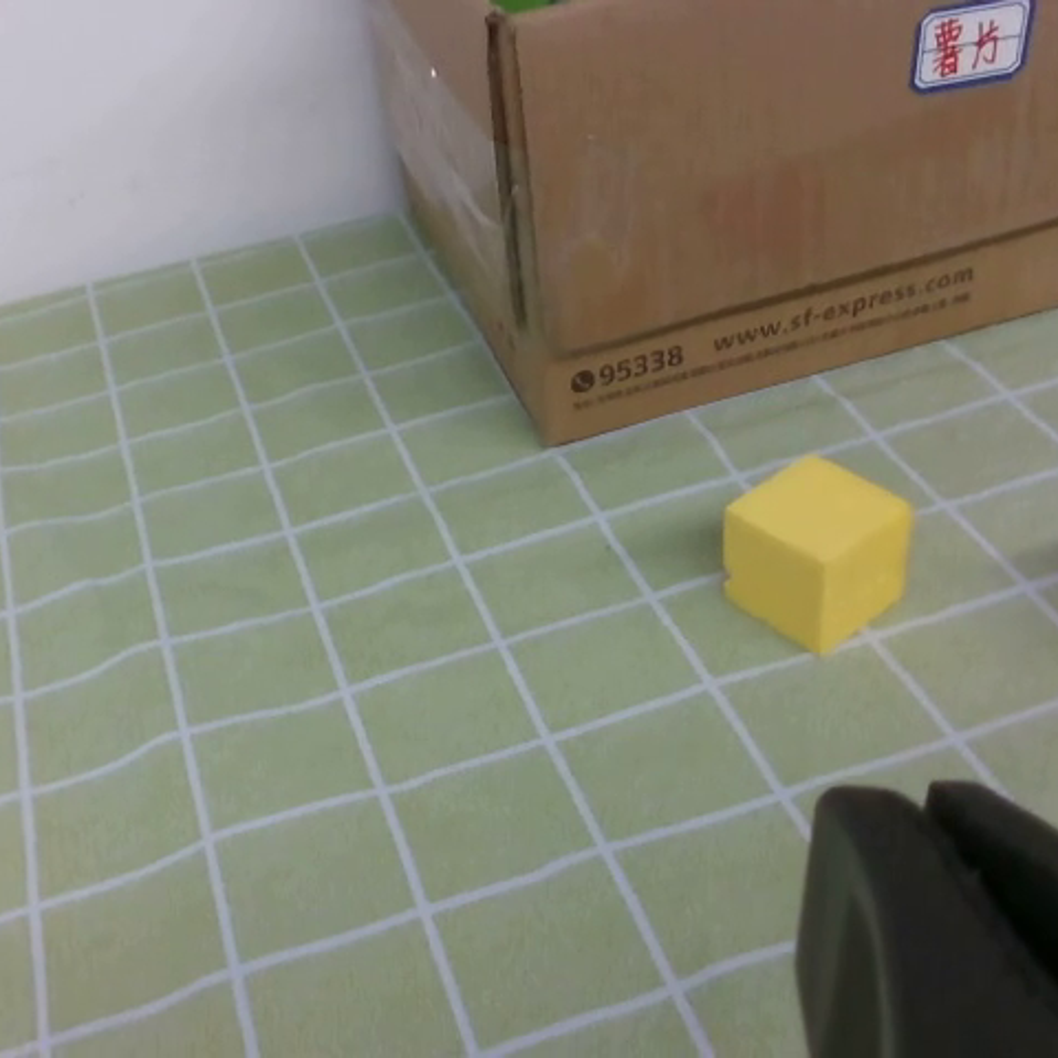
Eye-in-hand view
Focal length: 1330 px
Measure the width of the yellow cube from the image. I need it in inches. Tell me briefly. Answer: About 2.2 inches across.
